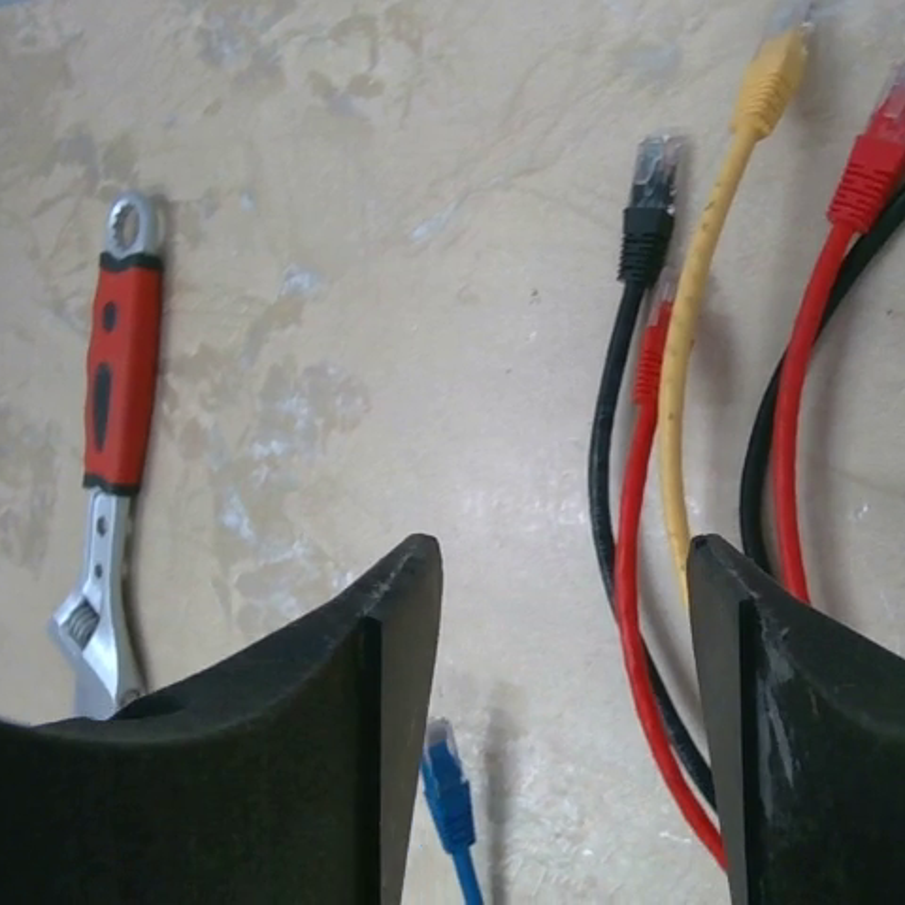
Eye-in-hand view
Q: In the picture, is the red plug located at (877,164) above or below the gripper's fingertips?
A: Above
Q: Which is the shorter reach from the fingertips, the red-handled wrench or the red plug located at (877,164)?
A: The red plug
